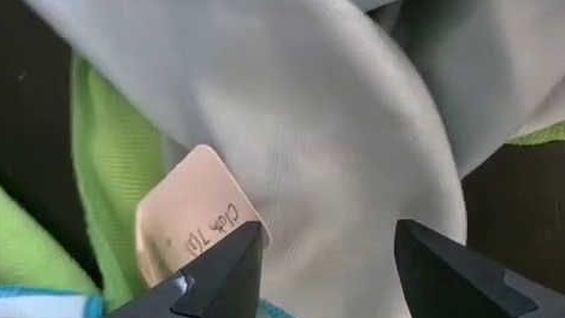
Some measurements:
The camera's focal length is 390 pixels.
depth of point [211, 263]	77 millimetres
sensor-to-pale blue towel near [316, 141] distance	110 millimetres
depth of the green towel near [110, 166]	150 millimetres
point [159, 113] camera range	130 millimetres
greater camera distance (the tan tag near [198, 228], point [151, 145])	Point [151, 145]
